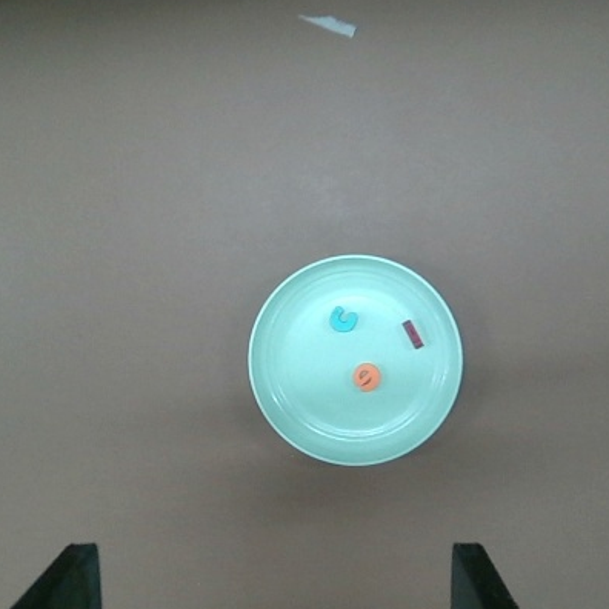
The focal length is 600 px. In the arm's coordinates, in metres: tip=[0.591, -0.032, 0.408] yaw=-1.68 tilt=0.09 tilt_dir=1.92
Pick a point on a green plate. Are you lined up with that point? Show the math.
Green plate: at (329, 323)
Spot straight below the gripper: (340, 341)
Error right in the image: about -0.009 m
Error up in the image: about 0.017 m
Image right, in the arm's axes = (cos(yaw), sin(yaw)) = (cos(-1.68), sin(-1.68)) = (-0.109, -0.994)
Image up, in the arm's axes = (-sin(yaw), cos(yaw)) = (0.994, -0.109)
Move = error right * image right + error up * image up = -0.009 * (-0.109, -0.994) + 0.017 * (0.994, -0.109) = (0.018, 0.007) m
Goal = tip + move = (0.591, -0.032) + (0.018, 0.007) = (0.609, -0.025) m
Distance to move = sqrt(0.018^2 + 0.007^2) = 0.019 m
Lined up (within 0.02 m)? 0.019 < 0.02, so yes
